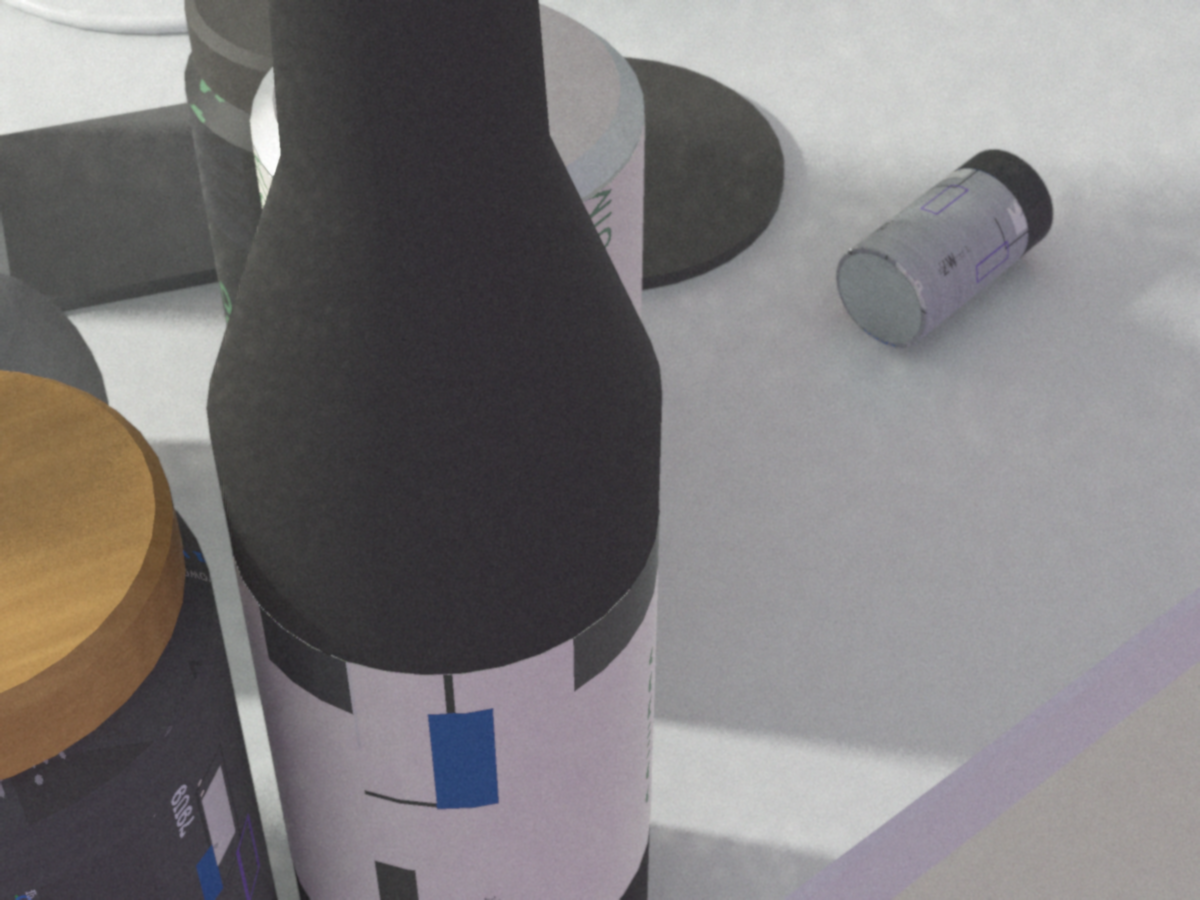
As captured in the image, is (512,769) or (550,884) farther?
(550,884)

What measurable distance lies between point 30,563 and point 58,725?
0.070 feet

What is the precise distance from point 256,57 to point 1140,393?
21.3 cm

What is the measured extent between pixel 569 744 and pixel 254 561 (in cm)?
5.2

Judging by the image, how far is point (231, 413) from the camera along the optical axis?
0.261 m

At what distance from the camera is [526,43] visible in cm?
22.8

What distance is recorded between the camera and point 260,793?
15.56 inches

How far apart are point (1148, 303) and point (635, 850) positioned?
0.738 ft

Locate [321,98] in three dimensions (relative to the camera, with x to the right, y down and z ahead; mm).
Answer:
(-30, -38, 225)

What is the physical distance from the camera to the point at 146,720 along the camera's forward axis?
0.267m

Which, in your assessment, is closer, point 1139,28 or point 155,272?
point 155,272

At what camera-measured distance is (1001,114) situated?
54.2cm

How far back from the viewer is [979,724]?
0.406 meters

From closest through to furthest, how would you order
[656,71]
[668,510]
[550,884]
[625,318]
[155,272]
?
[625,318] < [550,884] < [668,510] < [155,272] < [656,71]

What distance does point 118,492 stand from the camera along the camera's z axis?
0.270 meters

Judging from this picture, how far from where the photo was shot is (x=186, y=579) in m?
0.282

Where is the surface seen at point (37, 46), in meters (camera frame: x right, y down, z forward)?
(-0.152, -0.109, 0.563)

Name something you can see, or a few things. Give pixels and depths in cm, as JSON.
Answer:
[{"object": "tile", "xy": [106, 208], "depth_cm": 50.9}]
